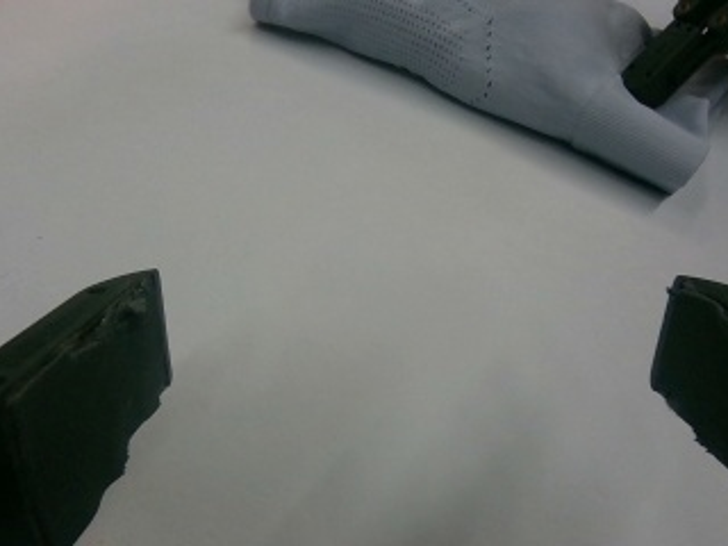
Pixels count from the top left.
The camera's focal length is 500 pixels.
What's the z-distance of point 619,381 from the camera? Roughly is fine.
I'd say 17 centimeters.

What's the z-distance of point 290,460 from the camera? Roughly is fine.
I'd say 14 centimeters.

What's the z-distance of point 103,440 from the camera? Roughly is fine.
I'd say 7 centimeters.

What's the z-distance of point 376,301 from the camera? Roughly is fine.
I'd say 18 centimeters.

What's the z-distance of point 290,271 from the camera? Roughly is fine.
I'd say 19 centimeters.

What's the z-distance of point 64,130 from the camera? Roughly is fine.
I'd say 24 centimeters.

